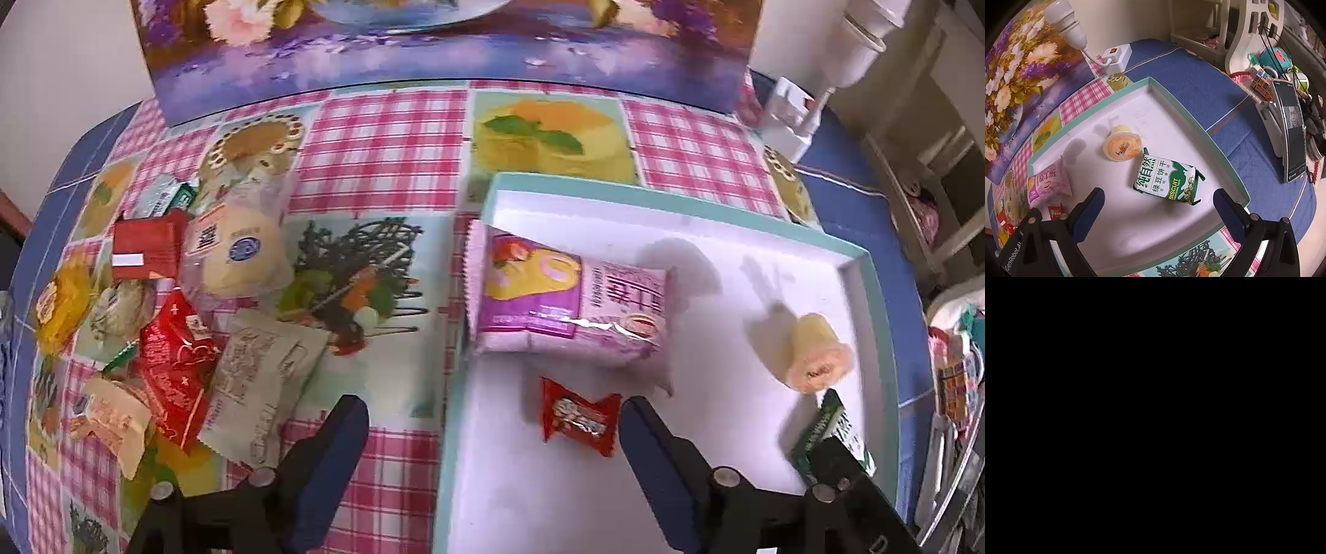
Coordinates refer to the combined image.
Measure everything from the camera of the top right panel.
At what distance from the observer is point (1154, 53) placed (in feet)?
0.905

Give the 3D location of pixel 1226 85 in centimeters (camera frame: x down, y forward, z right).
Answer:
(-12.7, 21.1, 13.5)

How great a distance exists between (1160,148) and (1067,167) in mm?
155

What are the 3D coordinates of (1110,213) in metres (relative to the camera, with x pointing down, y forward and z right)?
(0.081, 0.147, -0.061)

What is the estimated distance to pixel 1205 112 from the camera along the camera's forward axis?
0.190 m

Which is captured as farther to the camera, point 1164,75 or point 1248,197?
point 1164,75

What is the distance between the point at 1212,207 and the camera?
138 mm

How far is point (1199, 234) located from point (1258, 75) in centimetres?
31.0

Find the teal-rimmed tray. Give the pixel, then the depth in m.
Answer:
(1200,130), 0.151 m

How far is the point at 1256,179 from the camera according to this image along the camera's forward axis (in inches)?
5.62

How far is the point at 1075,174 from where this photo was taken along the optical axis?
0.171 meters

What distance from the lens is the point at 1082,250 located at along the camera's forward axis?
0.127 m

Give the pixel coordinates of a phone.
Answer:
(1294, 136)

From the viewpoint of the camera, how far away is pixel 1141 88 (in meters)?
0.203

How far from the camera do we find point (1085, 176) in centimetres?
16.9

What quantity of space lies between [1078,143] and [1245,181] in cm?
26.1

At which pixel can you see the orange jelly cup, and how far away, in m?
[1122,146], 0.150 m

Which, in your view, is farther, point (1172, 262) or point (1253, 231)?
point (1172, 262)

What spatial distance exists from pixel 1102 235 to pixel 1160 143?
5.88 inches

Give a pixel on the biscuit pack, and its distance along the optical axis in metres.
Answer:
[1169,181], 0.131 metres

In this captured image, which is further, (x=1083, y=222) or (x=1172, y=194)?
(x=1172, y=194)
